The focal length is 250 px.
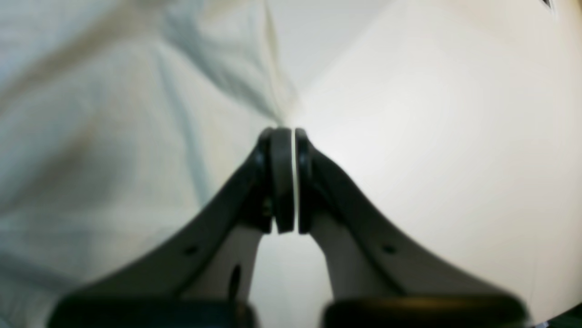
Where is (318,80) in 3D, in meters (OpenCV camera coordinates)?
(0.027, -0.086, 0.256)

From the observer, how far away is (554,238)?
45.9 cm

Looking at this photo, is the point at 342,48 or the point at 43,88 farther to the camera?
the point at 342,48

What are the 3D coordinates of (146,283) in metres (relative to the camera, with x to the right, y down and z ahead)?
(-0.028, 0.023, 0.048)

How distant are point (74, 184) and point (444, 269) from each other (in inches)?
8.74

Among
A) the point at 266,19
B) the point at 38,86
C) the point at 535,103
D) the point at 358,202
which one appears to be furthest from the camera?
the point at 535,103

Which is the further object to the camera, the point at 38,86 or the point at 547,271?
the point at 547,271

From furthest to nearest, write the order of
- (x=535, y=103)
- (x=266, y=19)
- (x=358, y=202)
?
1. (x=535, y=103)
2. (x=266, y=19)
3. (x=358, y=202)

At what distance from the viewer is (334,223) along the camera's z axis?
7.5 centimetres

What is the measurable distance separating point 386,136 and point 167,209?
0.241 meters

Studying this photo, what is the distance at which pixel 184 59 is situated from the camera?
0.205m

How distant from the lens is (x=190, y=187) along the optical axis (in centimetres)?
20.6

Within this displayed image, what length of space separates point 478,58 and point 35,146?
0.522 metres

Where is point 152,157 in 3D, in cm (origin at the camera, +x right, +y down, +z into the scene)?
(-10.9, -0.5, 19.4)

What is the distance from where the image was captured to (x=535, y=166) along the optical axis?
43.4 cm

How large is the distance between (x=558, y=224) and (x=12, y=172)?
76.2 cm

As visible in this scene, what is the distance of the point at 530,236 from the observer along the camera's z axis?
0.424 m

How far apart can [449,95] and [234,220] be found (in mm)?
374

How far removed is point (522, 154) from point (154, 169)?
545mm

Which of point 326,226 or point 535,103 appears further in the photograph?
point 535,103

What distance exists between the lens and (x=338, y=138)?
0.264 m

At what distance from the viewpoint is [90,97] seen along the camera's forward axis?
179mm

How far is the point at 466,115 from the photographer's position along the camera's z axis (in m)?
0.357
